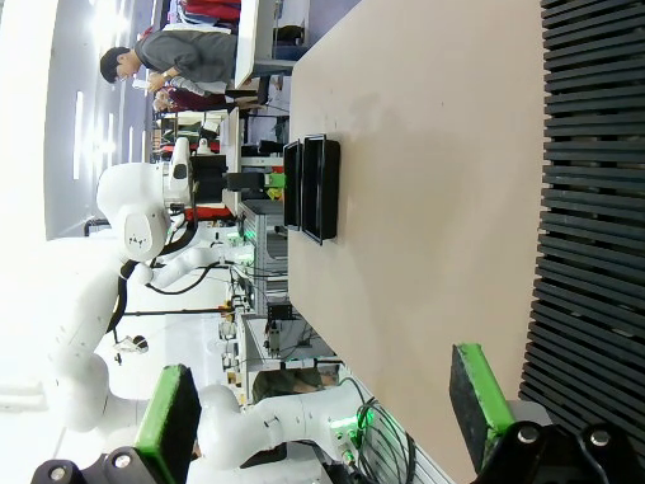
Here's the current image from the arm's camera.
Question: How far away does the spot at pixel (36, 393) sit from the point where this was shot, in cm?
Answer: 398 centimeters

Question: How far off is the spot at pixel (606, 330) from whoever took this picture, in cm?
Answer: 24 centimeters

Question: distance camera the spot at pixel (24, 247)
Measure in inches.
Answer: 151 inches

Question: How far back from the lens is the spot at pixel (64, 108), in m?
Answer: 4.31 meters

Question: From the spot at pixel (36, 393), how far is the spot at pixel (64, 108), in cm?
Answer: 303 centimeters

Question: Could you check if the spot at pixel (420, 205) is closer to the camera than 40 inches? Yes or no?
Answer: yes

